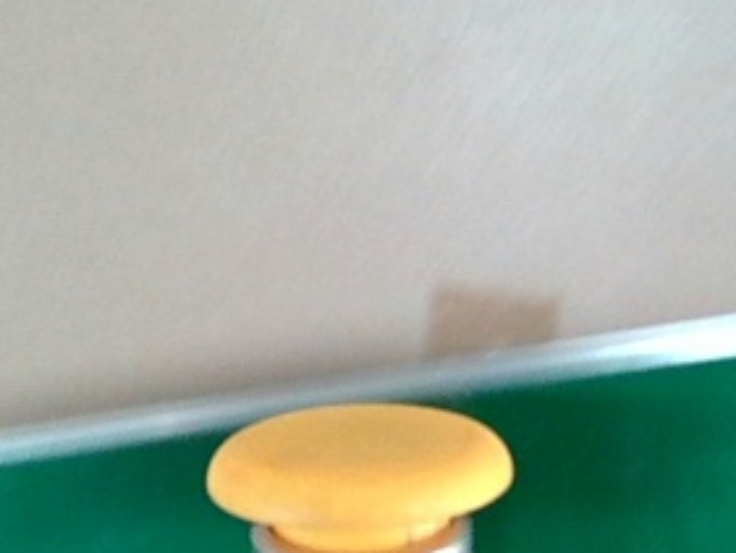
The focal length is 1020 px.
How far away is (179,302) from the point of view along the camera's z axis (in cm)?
24.0

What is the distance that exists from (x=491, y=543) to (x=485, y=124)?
102mm

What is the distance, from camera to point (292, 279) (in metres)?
0.236

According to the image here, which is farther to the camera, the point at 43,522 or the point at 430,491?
the point at 43,522

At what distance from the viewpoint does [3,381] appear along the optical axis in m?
0.247

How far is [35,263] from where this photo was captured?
24.4cm

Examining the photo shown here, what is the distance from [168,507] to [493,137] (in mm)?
110

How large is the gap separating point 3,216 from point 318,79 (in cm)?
8.0

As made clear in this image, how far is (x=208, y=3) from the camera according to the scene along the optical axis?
23.5cm

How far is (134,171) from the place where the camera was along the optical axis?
239 mm

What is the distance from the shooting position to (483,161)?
228 mm

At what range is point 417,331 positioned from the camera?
0.232 meters

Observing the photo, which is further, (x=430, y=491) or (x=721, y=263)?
(x=721, y=263)

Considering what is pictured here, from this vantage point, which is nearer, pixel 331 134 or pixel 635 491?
pixel 635 491

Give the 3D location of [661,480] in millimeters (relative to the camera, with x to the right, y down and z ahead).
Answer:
(47, 33, 157)

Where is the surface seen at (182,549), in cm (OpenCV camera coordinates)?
(-3.1, 4.5, 16.7)

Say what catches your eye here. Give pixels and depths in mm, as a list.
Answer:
- yellow button [360, 504]: 123 mm

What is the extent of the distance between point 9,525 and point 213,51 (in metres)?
0.115
